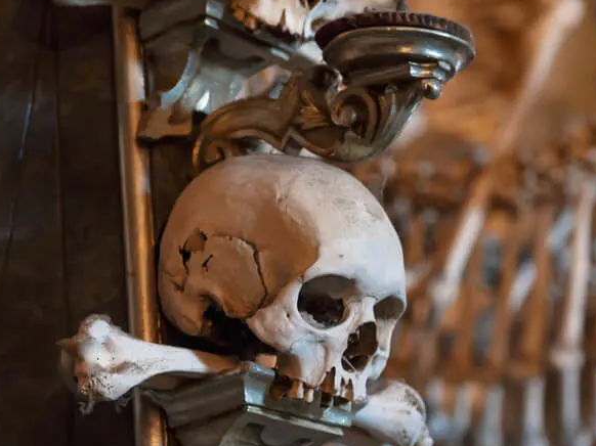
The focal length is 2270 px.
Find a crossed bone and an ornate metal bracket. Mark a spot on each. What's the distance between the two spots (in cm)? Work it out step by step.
Crossed bone: at (174, 367), depth ≈ 146.9 cm
Ornate metal bracket: at (345, 90), depth ≈ 149.2 cm
Offset across the image ≈ 21.3 cm
Depth offset = 149.2 - 146.9 = 2.3 cm
Total distance = sqrt(offset across the image^2 + depth offset^2) = sqrt(21.3^2 + 2.3^2) = 21.4 cm
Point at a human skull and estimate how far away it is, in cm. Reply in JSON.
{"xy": [286, 270], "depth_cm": 148.5}
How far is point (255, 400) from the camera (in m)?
1.483
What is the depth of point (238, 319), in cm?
152.7
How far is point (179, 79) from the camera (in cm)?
162.1
